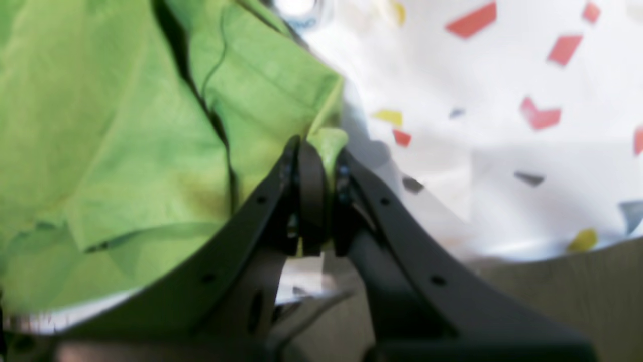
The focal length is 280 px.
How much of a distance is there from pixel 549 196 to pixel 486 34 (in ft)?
0.183

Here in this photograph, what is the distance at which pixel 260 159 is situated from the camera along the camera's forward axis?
0.120 meters

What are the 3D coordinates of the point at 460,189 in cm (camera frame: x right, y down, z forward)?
(5.0, 0.3, 9.9)

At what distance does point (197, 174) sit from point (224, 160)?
15 mm

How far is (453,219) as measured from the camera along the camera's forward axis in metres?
0.103

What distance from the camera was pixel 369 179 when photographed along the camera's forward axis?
0.304 ft

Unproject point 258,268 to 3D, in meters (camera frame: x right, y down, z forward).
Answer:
(-0.016, 0.022, 0.069)

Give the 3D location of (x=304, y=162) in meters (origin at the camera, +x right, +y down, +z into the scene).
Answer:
(-0.006, -0.006, 0.095)

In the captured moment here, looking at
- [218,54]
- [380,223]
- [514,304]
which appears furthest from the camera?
[218,54]

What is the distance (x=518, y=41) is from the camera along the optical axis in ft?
0.272

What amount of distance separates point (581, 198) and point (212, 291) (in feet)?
0.360

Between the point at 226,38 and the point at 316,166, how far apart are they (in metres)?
0.067

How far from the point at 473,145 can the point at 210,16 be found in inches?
4.43

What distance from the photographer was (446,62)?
91 millimetres

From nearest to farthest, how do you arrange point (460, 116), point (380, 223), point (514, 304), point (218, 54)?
1. point (514, 304)
2. point (380, 223)
3. point (460, 116)
4. point (218, 54)

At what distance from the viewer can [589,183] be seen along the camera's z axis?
0.277 feet

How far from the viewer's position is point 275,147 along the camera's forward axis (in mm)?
118

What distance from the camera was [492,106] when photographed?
0.295 feet

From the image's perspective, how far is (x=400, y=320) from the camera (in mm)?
64

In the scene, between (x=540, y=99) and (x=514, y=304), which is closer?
(x=514, y=304)

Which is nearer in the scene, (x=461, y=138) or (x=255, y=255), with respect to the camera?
(x=255, y=255)

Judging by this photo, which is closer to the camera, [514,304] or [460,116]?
[514,304]

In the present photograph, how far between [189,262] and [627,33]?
0.422 ft
